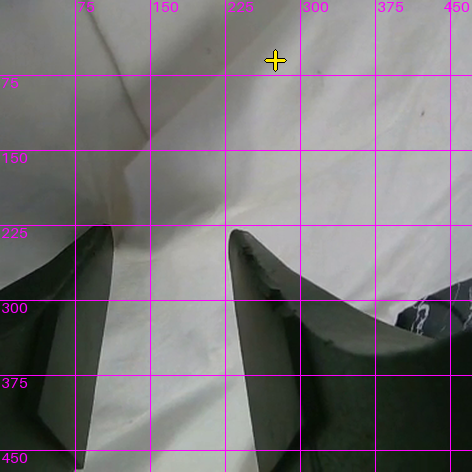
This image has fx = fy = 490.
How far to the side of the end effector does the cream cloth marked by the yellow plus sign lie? right 0.032 m
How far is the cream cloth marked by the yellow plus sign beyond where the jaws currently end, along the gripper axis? ~0.044 m
